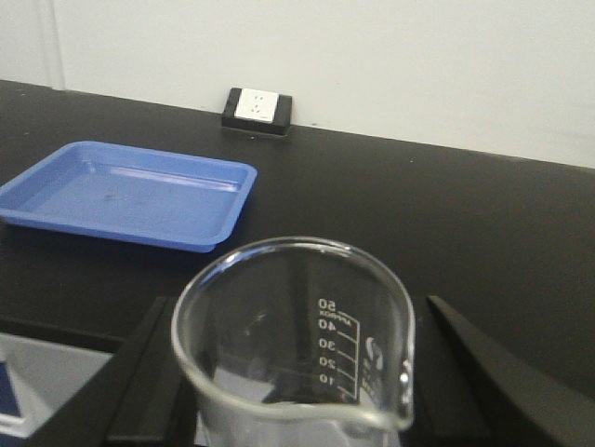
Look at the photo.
Q1. Which lies at the greater depth: the spot at (318, 352) or the spot at (466, 186)?
A) the spot at (318, 352)
B) the spot at (466, 186)
A1. B

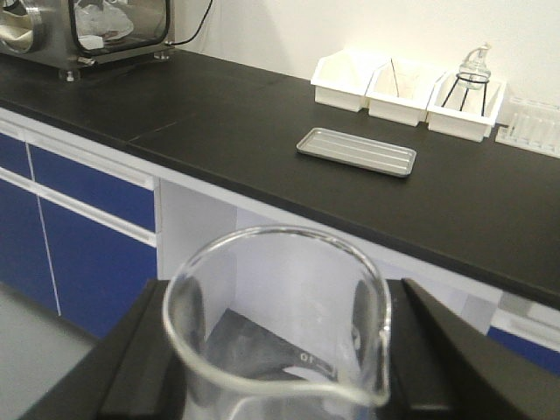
Q2. Which lies at the greater depth: the spot at (317, 80) or the spot at (396, 382)?
A) the spot at (396, 382)
B) the spot at (317, 80)
A2. B

